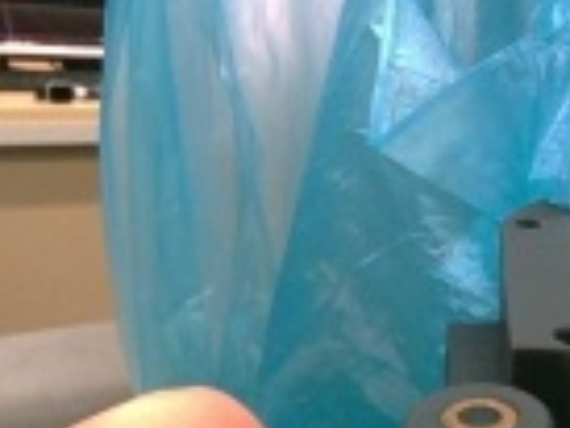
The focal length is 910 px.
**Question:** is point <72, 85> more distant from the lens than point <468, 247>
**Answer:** Yes.

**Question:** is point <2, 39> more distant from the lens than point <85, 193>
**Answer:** Yes.

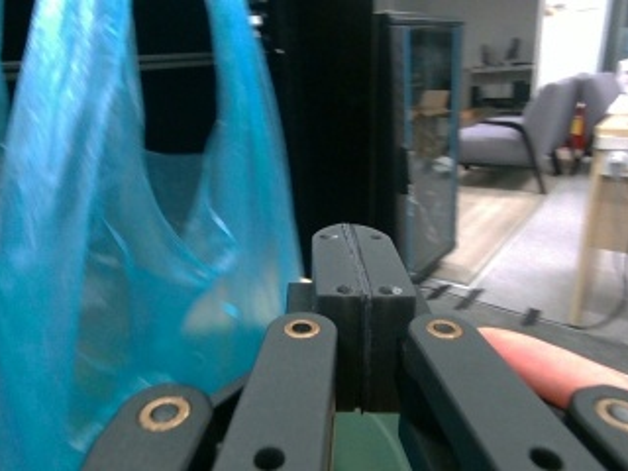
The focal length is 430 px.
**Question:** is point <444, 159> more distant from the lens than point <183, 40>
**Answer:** Yes.

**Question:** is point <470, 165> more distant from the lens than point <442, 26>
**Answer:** Yes.

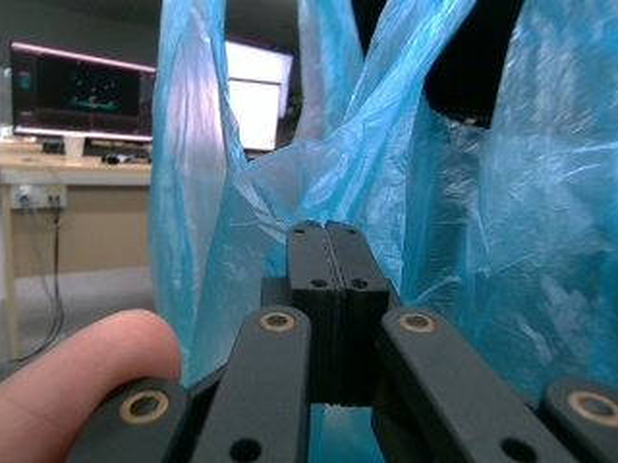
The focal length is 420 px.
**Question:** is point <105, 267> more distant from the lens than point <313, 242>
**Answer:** Yes.

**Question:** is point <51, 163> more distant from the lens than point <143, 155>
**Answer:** No.

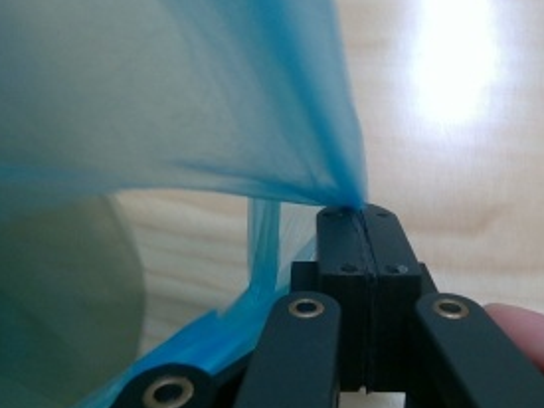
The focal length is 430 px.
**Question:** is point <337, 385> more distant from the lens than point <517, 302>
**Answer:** No.

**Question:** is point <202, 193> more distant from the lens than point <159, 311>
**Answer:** Yes.

